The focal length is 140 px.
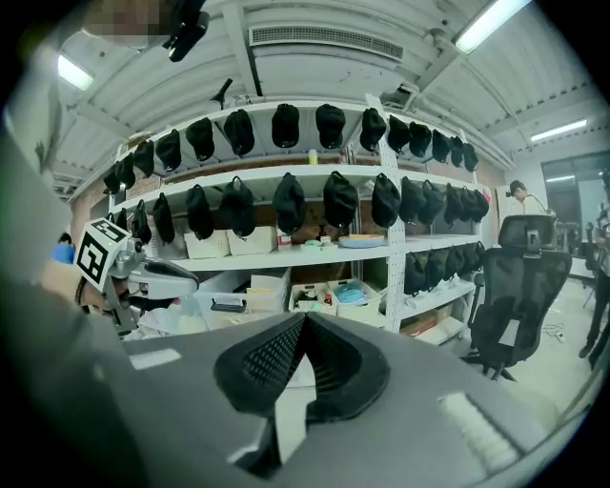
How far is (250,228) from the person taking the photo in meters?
0.632

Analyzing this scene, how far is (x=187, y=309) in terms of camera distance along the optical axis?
2.040ft

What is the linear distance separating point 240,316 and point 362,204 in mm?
1309

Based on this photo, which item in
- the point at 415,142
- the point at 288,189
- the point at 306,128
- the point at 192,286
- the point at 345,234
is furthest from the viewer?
the point at 345,234

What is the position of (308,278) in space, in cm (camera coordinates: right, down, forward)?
(0.8, 34.6, 134.2)

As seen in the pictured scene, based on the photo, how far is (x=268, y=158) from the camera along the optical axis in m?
1.214

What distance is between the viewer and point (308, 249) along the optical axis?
0.724 m

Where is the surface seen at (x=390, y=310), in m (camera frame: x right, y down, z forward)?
(0.482, 0.396, 0.728)

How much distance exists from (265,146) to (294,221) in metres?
0.871

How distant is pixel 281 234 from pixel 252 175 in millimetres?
338

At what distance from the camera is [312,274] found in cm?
134.7

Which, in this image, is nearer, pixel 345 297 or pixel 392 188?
pixel 392 188

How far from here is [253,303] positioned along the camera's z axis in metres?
0.560

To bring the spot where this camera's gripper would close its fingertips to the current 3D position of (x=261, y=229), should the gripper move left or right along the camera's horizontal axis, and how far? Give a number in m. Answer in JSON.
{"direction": "left", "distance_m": 0.242}

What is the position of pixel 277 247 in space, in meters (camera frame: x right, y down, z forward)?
(-0.183, 0.031, 0.879)

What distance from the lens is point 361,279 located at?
132.1 centimetres

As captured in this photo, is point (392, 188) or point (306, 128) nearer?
point (392, 188)

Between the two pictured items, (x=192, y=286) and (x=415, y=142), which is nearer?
(x=192, y=286)

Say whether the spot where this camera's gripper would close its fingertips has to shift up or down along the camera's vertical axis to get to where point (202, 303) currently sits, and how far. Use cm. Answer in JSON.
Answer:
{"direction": "down", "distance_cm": 24.1}

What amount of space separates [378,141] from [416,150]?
28.5 cm

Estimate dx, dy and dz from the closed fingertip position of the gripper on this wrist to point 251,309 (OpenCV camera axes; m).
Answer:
(-0.236, 0.235, 0.458)

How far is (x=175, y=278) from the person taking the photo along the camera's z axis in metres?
0.162

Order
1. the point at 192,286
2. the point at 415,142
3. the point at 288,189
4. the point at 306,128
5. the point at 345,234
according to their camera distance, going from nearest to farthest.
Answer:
the point at 192,286 → the point at 288,189 → the point at 415,142 → the point at 306,128 → the point at 345,234

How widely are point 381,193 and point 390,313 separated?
66.6 centimetres

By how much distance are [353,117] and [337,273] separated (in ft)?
4.136

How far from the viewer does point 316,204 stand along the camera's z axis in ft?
4.298

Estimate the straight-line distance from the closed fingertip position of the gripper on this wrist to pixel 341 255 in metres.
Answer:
0.601
